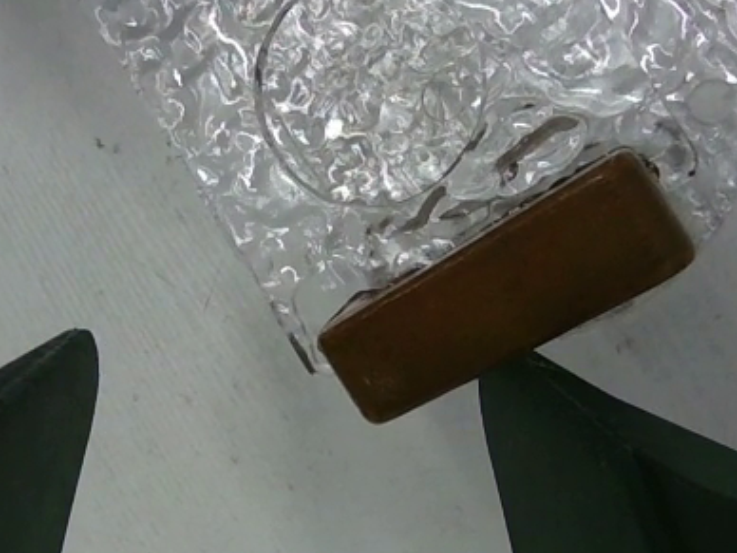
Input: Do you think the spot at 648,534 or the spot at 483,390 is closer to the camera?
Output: It looks like the spot at 648,534 is nearer.
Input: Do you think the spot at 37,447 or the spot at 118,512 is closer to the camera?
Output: It looks like the spot at 37,447 is nearer.
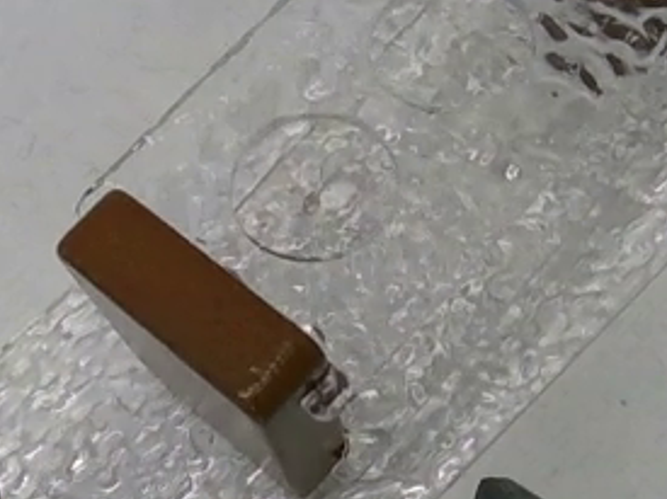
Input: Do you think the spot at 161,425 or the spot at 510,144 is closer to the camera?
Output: It looks like the spot at 510,144 is nearer.
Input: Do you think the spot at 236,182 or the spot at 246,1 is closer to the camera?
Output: It looks like the spot at 236,182 is nearer.
